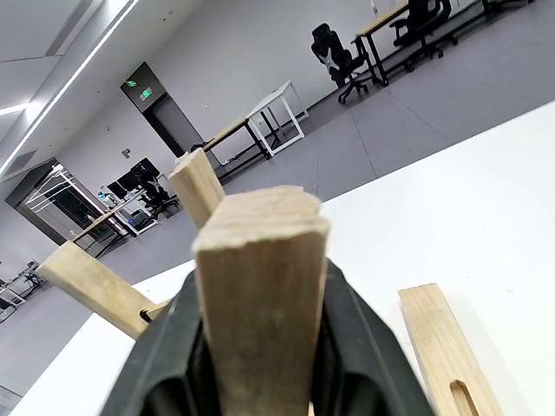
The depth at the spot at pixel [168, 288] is 0.633 metres.
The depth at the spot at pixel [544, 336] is 0.187 metres.
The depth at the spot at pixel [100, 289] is 0.241 metres.
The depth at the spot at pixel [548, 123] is 0.326 metres.
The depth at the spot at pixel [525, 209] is 0.268 metres.
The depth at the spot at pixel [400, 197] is 0.395 metres.
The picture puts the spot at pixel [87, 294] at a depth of 0.230 metres.
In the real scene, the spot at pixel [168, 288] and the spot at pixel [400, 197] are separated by 0.537 metres, point to point.
